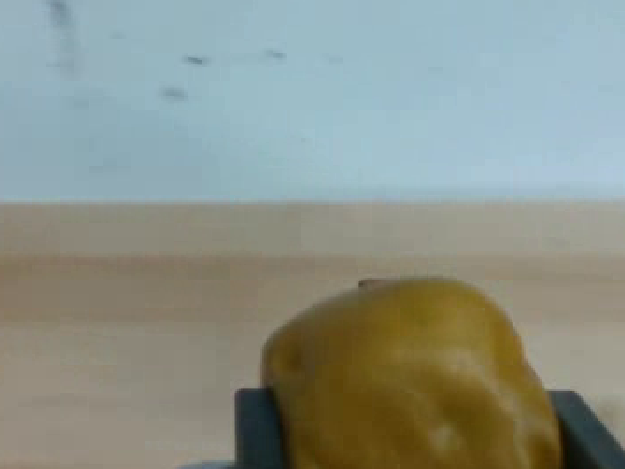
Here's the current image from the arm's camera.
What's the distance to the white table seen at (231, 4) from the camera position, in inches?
about 16in
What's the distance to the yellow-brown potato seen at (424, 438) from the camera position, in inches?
about 6in
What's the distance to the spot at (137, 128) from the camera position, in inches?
about 16in
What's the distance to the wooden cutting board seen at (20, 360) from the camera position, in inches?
about 14in
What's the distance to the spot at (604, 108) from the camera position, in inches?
about 16in
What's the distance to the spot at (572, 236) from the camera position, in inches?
about 15in
